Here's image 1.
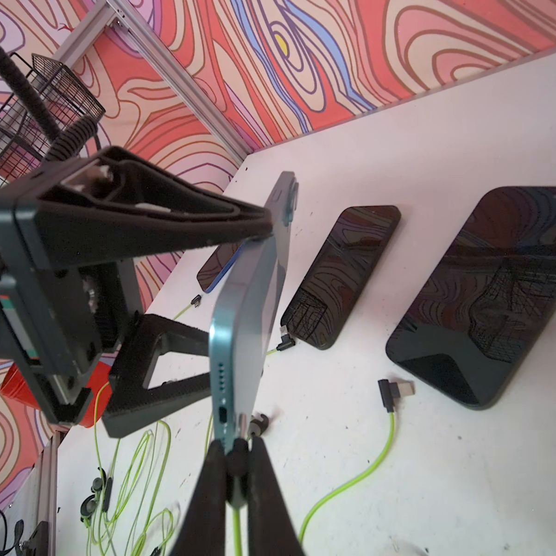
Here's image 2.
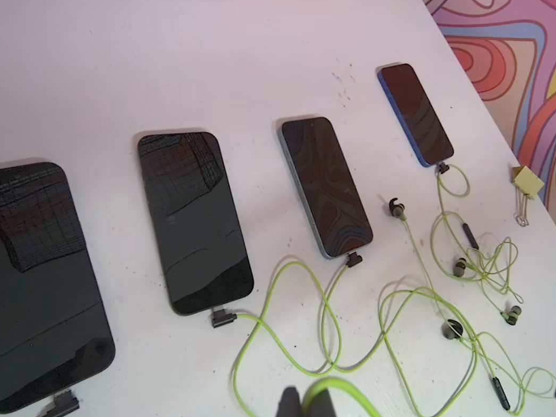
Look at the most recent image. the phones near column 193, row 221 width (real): 7.1 centimetres
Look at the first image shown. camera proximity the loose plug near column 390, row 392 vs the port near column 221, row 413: the port
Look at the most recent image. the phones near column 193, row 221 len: 14.8 centimetres
